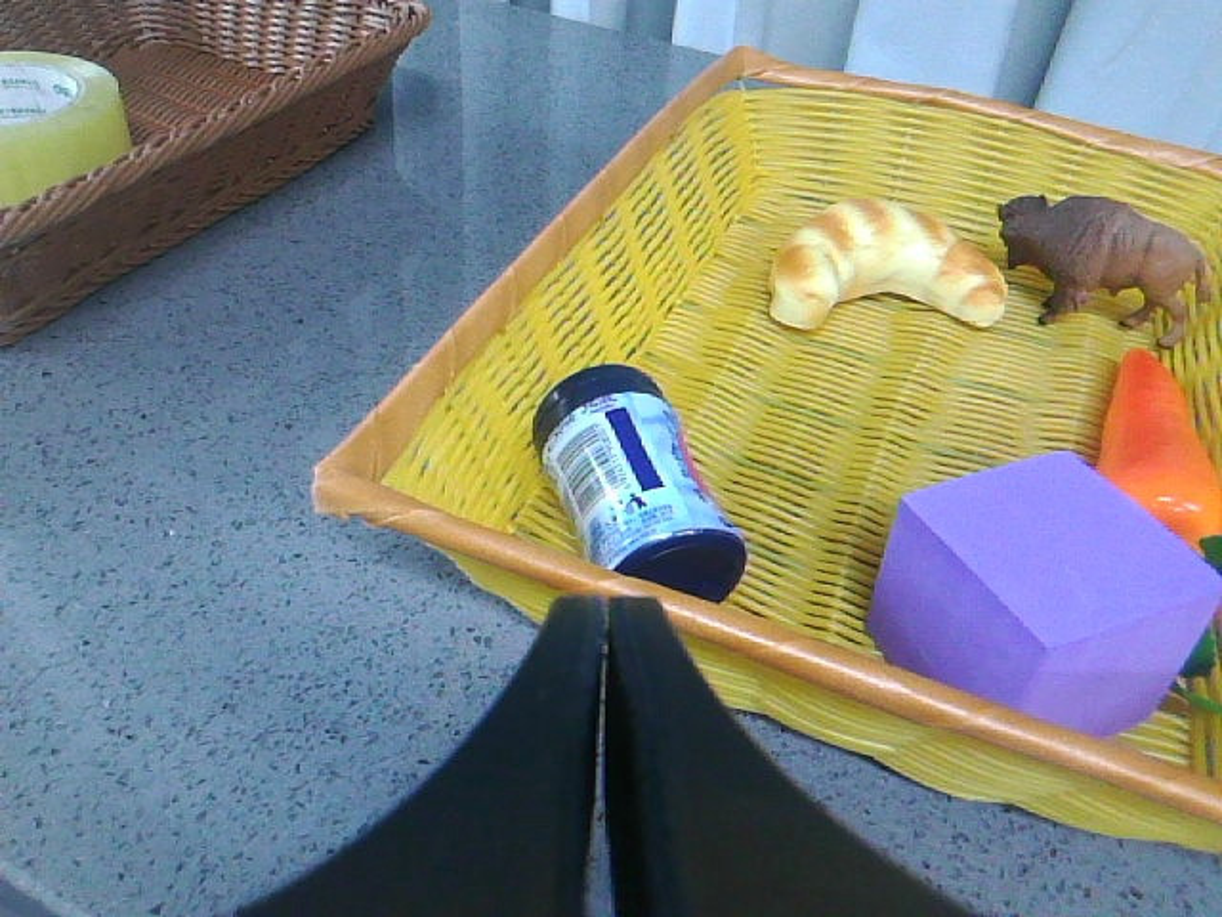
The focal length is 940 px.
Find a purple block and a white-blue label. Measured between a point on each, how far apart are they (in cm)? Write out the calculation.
Purple block: pixel (1039, 581), depth ≈ 24.4 cm
White-blue label: pixel (634, 482), depth ≈ 26.6 cm
Difference in the image plane ≈ 10.6 cm
Depth difference = 26.6 - 24.4 = 2.2 cm
Total distance = sqrt(difference in the image plane^2 + depth difference^2) = sqrt(10.6^2 + 2.2^2) = 10.8 cm
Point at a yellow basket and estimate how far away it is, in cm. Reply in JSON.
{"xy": [592, 568], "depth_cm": 21.9}
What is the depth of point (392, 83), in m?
0.606
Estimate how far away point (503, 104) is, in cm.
60.0
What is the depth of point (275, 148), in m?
0.479
